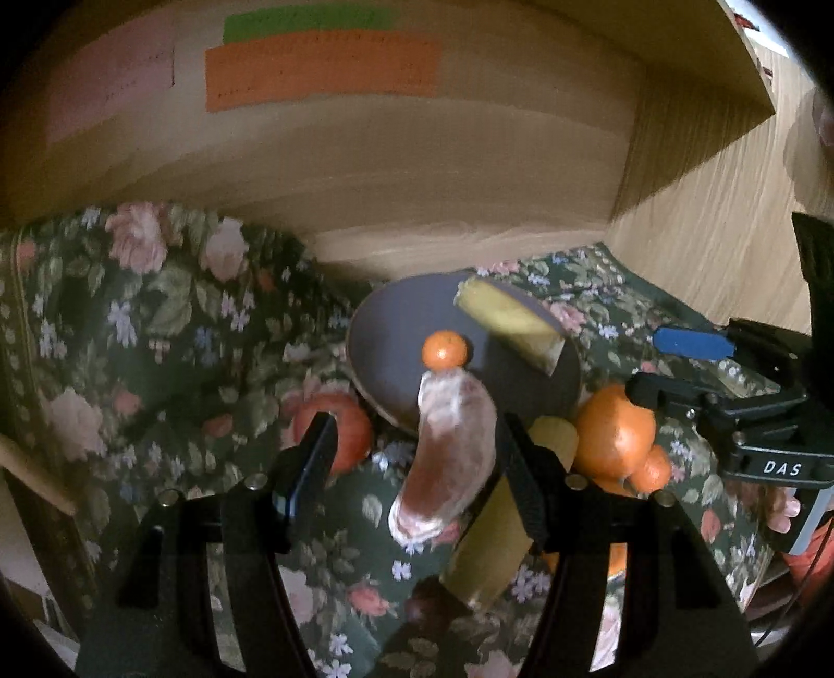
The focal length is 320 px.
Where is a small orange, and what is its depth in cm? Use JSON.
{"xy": [444, 349], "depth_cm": 23.1}
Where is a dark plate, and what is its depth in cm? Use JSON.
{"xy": [392, 323], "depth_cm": 27.2}
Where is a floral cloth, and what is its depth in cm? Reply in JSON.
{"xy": [166, 340], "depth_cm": 15.7}
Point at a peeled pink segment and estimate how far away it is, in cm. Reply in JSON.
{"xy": [453, 464], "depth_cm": 16.0}
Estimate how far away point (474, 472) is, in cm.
15.6
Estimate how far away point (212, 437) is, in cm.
17.8
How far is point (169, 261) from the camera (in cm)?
14.9
